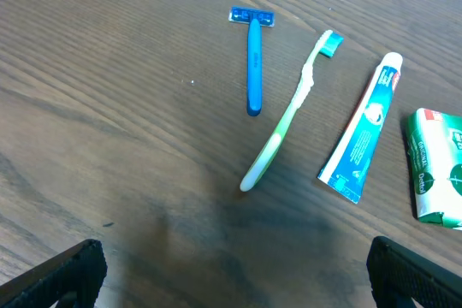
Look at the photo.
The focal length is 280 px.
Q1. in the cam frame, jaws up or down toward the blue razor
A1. Up

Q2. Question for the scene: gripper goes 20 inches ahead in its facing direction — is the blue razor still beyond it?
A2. No

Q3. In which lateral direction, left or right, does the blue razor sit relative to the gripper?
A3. Right

